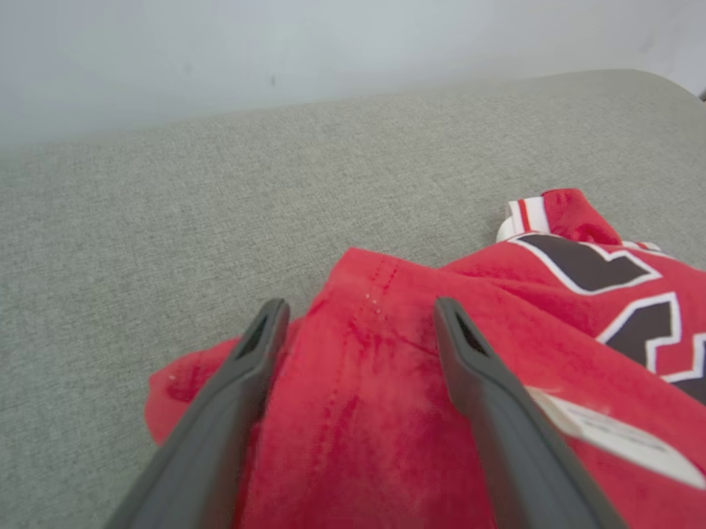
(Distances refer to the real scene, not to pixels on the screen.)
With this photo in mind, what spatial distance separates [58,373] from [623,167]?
353mm

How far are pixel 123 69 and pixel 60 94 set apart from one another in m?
0.061

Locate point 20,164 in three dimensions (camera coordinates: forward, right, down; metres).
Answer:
(0.185, -0.177, -0.054)

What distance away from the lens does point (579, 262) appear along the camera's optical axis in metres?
0.118

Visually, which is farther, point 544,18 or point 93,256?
point 544,18

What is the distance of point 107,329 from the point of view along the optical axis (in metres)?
0.141

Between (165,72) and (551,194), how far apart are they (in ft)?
1.197

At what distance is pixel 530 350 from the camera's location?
101mm

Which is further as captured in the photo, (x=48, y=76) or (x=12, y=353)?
(x=48, y=76)

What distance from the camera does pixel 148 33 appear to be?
31.2cm

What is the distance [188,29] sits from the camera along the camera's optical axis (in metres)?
0.324

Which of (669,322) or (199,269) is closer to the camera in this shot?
(669,322)

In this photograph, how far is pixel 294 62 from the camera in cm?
40.0

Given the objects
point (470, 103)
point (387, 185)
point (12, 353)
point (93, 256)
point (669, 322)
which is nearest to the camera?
point (669, 322)

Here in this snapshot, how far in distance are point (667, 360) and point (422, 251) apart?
4.10 inches

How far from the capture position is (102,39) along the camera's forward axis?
0.299 m

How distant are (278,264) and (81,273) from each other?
8.3 cm

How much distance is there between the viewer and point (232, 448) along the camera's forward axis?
0.067 metres

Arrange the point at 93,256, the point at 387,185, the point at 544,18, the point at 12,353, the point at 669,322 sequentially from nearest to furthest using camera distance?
the point at 669,322, the point at 12,353, the point at 93,256, the point at 387,185, the point at 544,18

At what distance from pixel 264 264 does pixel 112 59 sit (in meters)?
0.298

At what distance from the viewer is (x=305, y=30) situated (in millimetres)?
375

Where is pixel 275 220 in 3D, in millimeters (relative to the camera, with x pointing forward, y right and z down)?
(184, -39, -23)

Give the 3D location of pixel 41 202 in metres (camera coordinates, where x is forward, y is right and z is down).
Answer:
(0.172, -0.153, -0.030)
